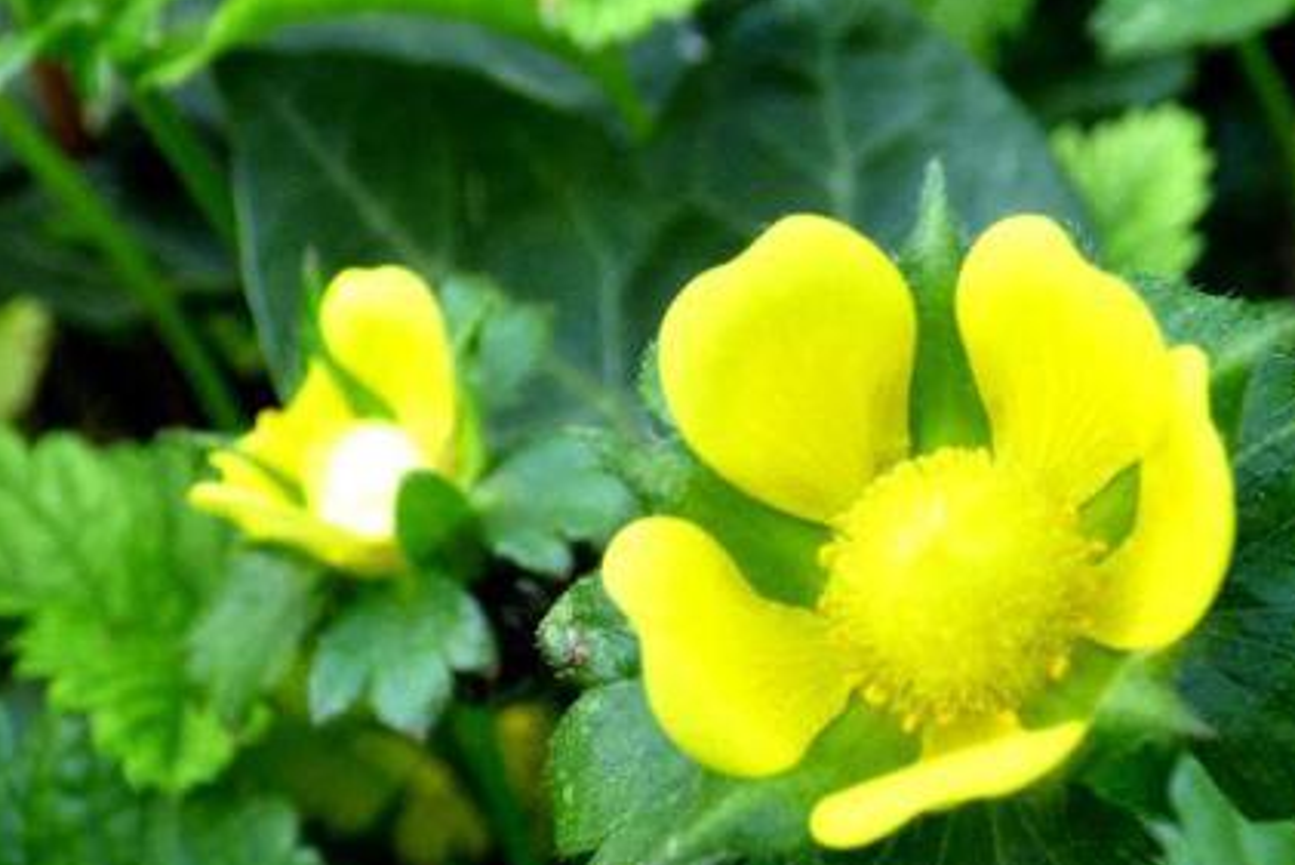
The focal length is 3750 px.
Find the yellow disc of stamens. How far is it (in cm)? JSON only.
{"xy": [958, 589], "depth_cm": 11.3}
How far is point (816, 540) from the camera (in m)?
0.12
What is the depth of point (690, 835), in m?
0.11
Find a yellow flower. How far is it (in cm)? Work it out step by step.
Position in the image: (930, 518)
Edges: (665, 728), (1158, 327)
Apparent size = sqrt((1158 - 665)^2 + (728 - 327)^2) = 635 px
Actual size: about 1.9 cm
Distance from the camera = focal length * actual size / apparent size = 3750 * 1.9 / 635 = 11.2 cm
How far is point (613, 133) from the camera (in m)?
0.17
